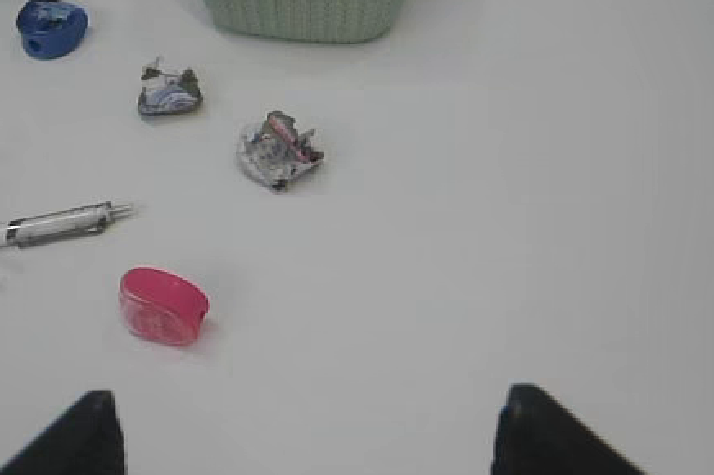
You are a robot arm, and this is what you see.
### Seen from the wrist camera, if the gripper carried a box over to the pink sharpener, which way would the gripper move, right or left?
left

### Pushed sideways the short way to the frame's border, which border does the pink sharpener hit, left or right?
left

